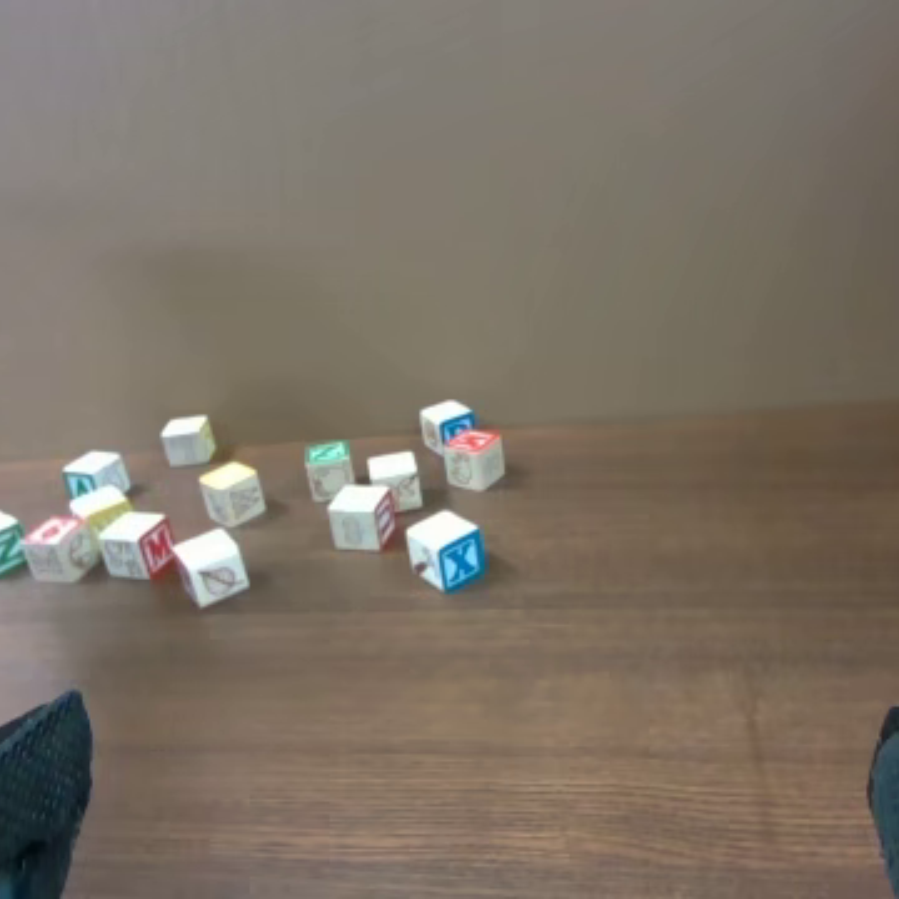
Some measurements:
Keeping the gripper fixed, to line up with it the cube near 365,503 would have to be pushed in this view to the right.
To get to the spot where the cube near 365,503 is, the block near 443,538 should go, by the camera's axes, 50 mm left, 16 mm up and 49 mm forward.
